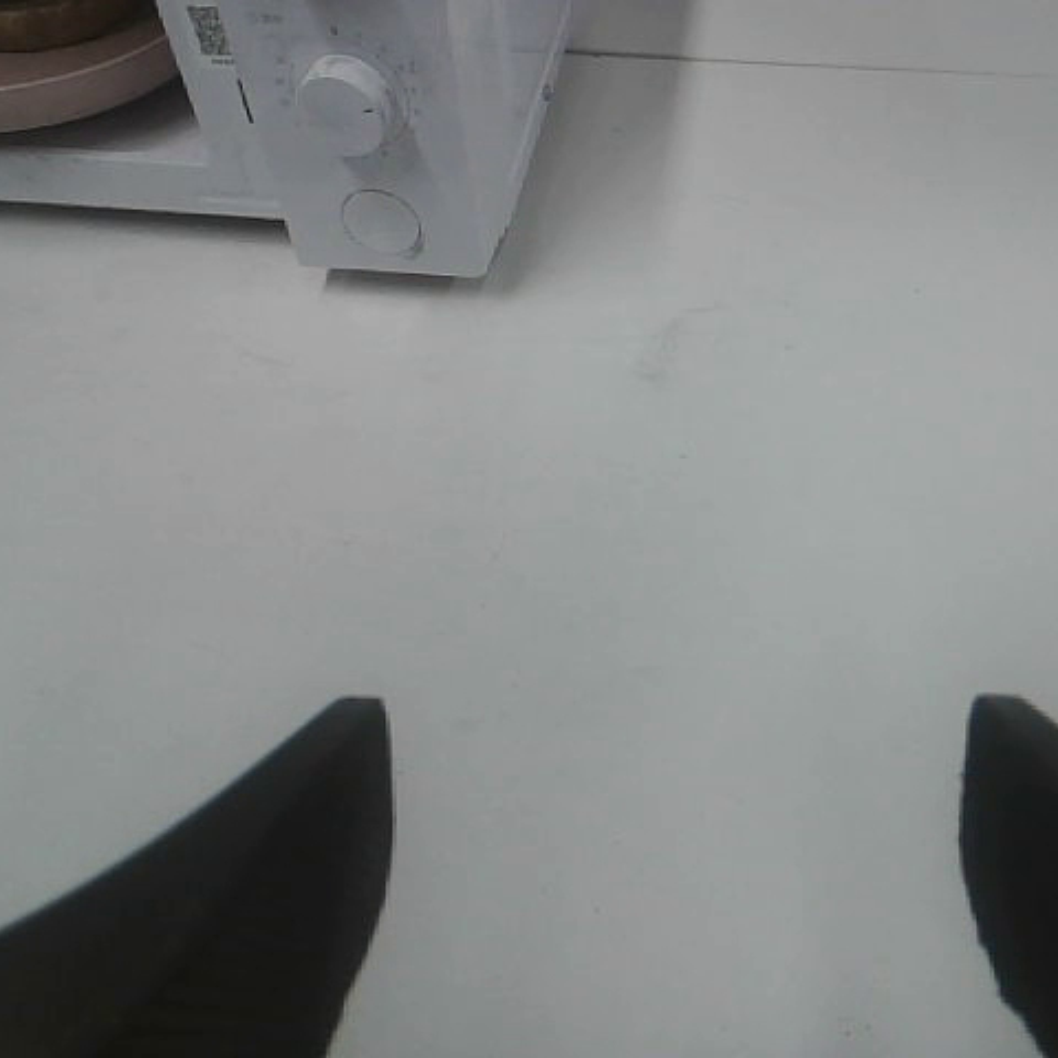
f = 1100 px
Distance from the button at 378,219 to the numbered dial at 349,100? (in inches) Round it. Answer: Roughly 3 inches.
